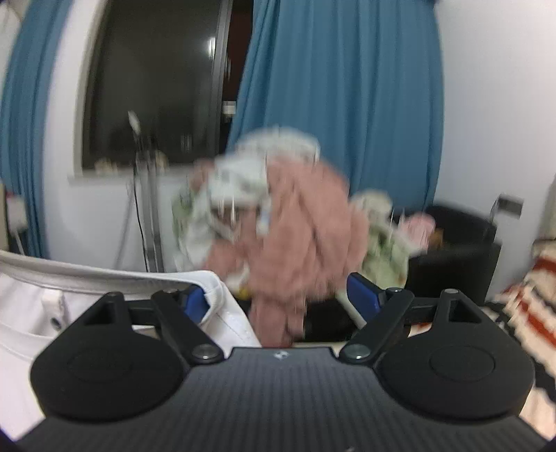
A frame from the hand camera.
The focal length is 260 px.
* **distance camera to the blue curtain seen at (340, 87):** 1.32 metres
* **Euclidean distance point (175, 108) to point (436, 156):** 1.76 metres
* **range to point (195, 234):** 0.98 metres
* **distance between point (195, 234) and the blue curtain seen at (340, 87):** 1.11 metres
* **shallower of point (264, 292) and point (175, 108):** point (264, 292)
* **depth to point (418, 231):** 1.20 metres
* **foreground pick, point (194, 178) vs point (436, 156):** point (194, 178)
